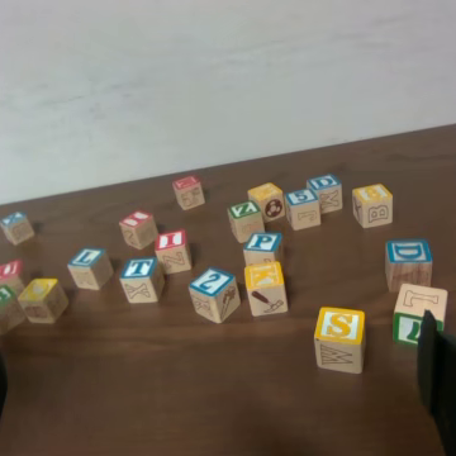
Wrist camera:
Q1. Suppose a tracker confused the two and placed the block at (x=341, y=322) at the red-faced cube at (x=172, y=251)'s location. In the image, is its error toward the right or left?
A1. left

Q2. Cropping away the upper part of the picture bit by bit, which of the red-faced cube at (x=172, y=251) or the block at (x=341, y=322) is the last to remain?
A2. the block

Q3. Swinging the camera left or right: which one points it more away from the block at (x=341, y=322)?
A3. left

